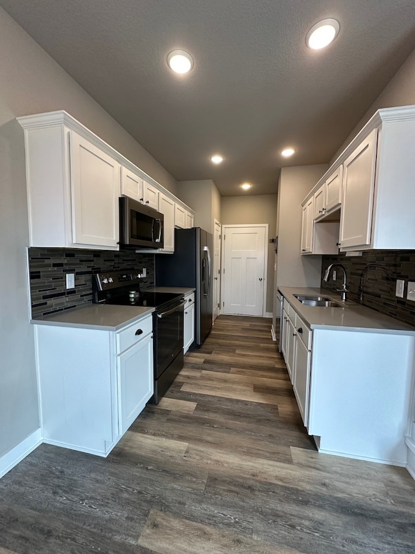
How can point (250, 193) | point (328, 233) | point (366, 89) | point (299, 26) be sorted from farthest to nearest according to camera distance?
1. point (250, 193)
2. point (328, 233)
3. point (366, 89)
4. point (299, 26)

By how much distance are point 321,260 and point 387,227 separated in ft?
7.71

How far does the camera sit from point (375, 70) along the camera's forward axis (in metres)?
1.74

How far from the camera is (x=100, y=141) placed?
170 cm

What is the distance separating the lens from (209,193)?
4273 mm

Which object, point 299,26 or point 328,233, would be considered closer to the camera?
point 299,26

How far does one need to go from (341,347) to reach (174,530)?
4.66 ft

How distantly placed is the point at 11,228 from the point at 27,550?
5.50 ft

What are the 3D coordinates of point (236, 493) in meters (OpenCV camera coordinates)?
(0.17, 1.28, 1.33)

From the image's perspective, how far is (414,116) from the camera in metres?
1.28

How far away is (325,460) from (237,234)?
4.43m

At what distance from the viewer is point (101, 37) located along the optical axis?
59.4 inches

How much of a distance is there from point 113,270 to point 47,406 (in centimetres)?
129

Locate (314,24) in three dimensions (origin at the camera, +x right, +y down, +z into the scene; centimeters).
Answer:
(67, -158, 142)

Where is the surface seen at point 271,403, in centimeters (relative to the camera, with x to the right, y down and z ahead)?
(61, 122, 217)

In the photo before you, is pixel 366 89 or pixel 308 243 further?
pixel 308 243

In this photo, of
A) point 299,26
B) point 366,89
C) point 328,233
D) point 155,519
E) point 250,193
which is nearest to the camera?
point 155,519

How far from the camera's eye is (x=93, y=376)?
4.97 feet

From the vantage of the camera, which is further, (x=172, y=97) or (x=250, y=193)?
(x=250, y=193)

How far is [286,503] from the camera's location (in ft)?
4.20

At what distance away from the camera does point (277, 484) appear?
139 centimetres

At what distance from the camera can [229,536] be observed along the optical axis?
1121 millimetres

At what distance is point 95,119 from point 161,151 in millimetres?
1131
